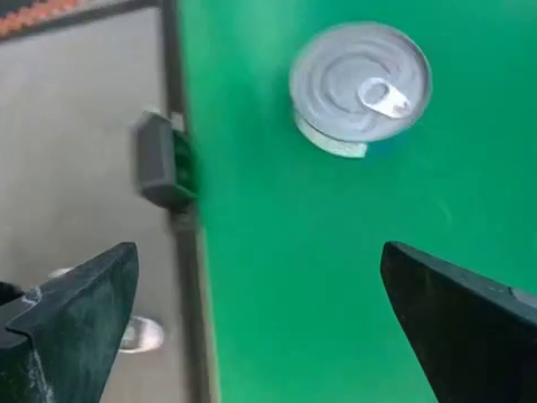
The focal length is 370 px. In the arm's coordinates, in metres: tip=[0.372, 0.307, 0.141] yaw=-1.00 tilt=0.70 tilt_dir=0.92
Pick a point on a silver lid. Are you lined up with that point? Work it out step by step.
Silver lid: at (361, 68)
Spot straight below the gripper: (311, 291)
Gap right in the picture ≈ 0.043 m
Gap up in the picture ≈ 0.140 m
Picture right, in the arm's axes = (cos(yaw), sin(yaw)) = (cos(-1.00), sin(-1.00)) = (0.540, -0.841)
Picture up, in the arm's axes = (-sin(yaw), cos(yaw)) = (0.841, 0.540)
Move = gap right × picture right + gap up × picture up = 0.043 × (0.540, -0.841) + 0.140 × (0.841, 0.540) = (0.141, 0.039) m
Target = tip + move = (0.372, 0.307) + (0.141, 0.039) = (0.513, 0.346) m
Distance to move = √(0.141² + 0.039²) = 0.146 m
Lined up (within 0.02 m)? 0.146 ≥ 0.02, so no
